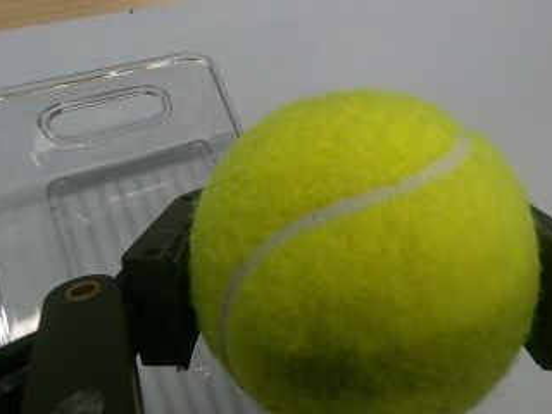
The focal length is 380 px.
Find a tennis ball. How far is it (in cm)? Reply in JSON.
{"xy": [366, 254], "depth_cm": 5.5}
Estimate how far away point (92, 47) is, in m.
0.244
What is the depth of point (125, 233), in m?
0.207
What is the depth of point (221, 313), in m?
0.064
